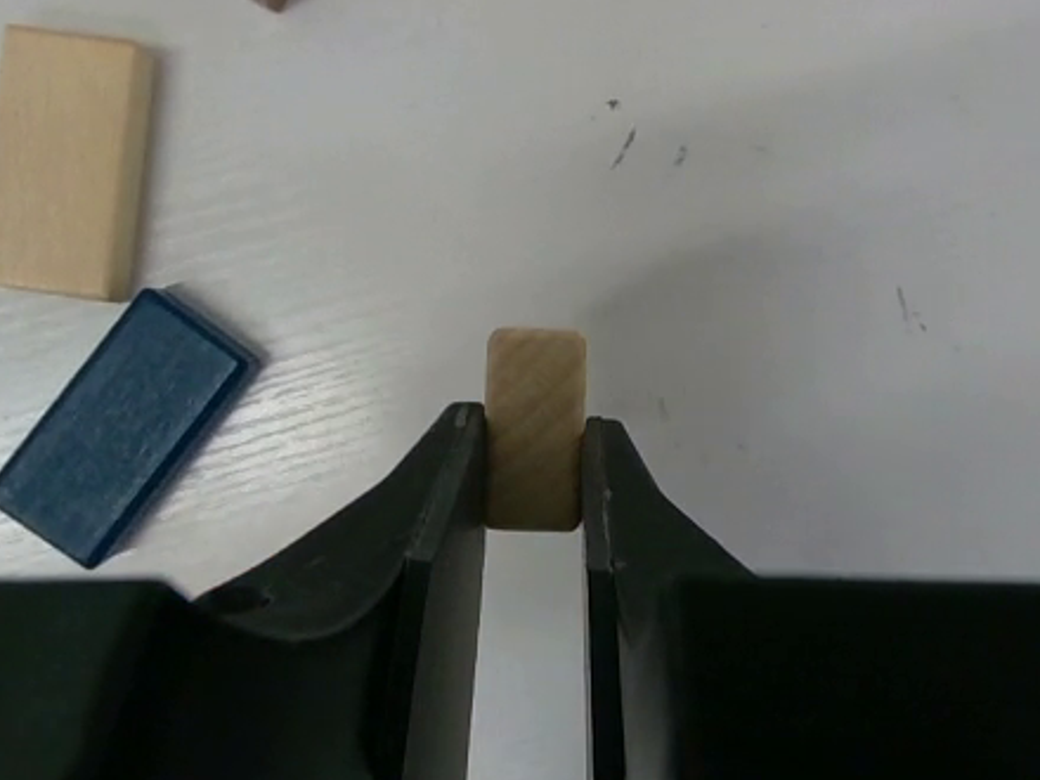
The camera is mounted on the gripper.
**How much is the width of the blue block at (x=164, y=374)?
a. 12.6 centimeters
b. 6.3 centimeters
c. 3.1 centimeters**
c

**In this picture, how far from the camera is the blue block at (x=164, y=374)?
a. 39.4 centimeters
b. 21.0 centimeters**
b

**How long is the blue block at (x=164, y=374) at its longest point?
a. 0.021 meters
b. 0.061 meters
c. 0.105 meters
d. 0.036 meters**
b

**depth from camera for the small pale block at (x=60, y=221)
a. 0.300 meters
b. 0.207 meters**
b

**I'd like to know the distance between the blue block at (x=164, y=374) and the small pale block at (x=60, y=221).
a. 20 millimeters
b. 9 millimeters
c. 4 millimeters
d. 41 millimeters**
d

